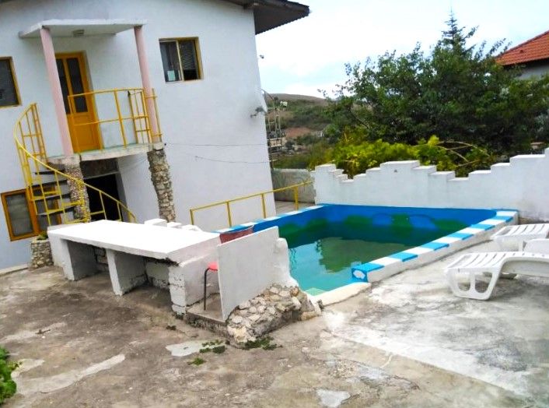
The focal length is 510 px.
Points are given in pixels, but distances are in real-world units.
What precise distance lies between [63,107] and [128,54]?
337 cm

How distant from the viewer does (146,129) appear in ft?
42.2

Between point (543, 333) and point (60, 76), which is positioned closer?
point (543, 333)

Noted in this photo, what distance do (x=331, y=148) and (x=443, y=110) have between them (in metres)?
5.08

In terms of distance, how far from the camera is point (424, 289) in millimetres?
7429

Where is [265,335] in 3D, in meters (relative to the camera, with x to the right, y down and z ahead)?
(-0.11, 1.55, 6.07)

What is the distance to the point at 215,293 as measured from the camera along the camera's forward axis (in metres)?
6.94

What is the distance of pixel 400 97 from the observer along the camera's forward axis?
16.6 meters

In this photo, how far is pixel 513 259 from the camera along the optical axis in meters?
6.52

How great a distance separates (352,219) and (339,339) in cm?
898

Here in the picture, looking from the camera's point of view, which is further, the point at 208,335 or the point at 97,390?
the point at 208,335

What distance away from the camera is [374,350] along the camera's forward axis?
17.9 ft

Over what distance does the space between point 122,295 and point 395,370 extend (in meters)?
4.49

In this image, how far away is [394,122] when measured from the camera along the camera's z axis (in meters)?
16.8

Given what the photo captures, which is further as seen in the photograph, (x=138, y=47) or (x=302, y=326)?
(x=138, y=47)

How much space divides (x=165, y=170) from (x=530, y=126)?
1152 cm

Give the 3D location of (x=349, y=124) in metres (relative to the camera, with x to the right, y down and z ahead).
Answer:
(2.68, -2.82, 18.33)

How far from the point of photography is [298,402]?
4463 millimetres

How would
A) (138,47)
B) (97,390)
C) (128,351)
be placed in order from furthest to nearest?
(138,47)
(128,351)
(97,390)

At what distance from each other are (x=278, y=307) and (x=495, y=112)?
1182cm

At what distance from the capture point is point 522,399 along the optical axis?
4.19 meters

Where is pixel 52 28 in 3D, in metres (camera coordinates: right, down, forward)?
(-4.93, -3.89, 11.39)

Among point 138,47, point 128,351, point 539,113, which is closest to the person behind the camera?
point 128,351
